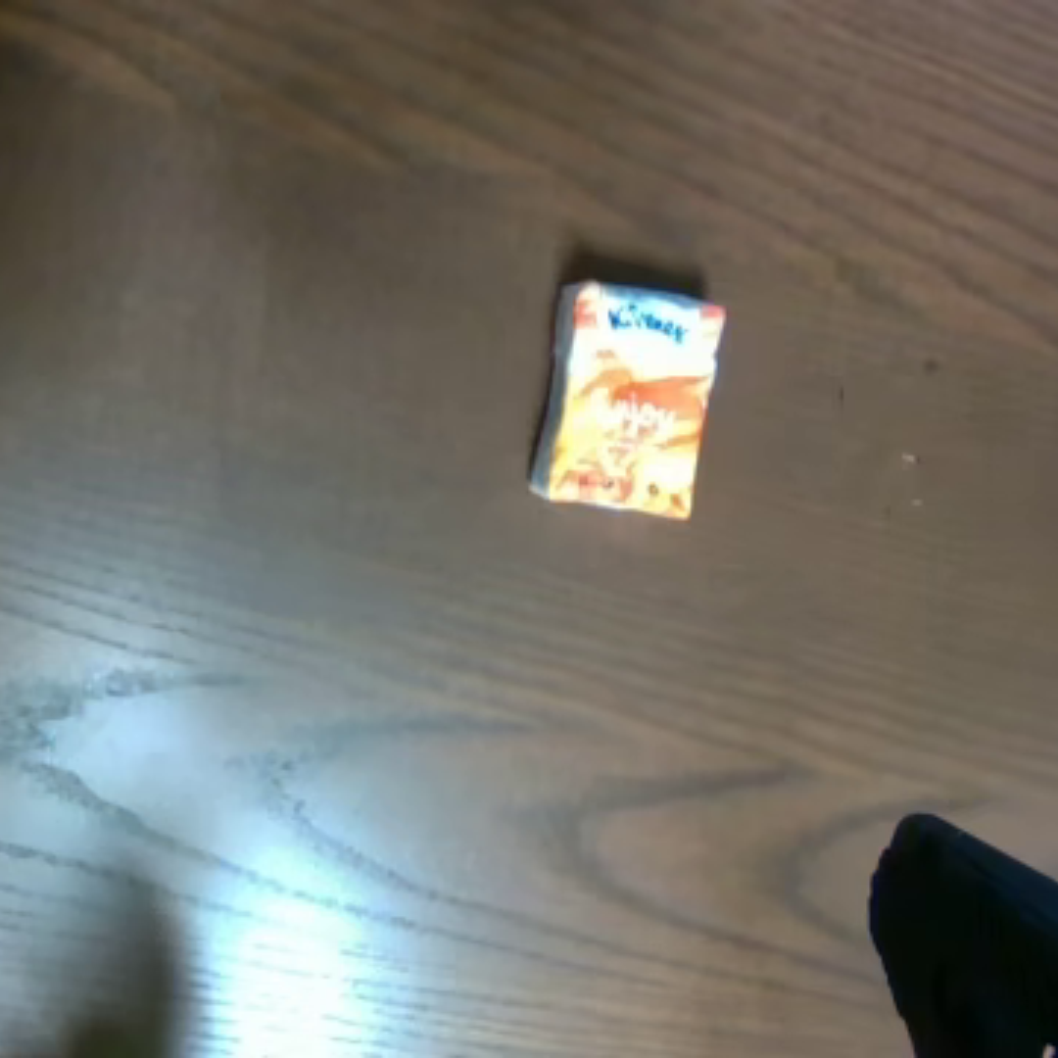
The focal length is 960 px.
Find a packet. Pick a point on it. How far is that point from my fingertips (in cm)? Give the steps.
Where the fingertips would meet: at (405, 869), depth ≈ 9.5 cm
Packet: at (639, 336), depth ≈ 30.9 cm
Ahead = object depth - fingertip depth = 30.9 - 9.5 = 21.4 cm
Right of the fingertips ≈ 7.3 cm
Down from the fingertips ≈ -9.7 cm
Distance = √(ahead² + right² + down²) = √(21.4² + 7.3² + (-9.7)²) = 24.6 cm
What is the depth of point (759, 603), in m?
0.362
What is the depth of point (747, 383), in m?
0.350
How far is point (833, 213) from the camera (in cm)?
34.7
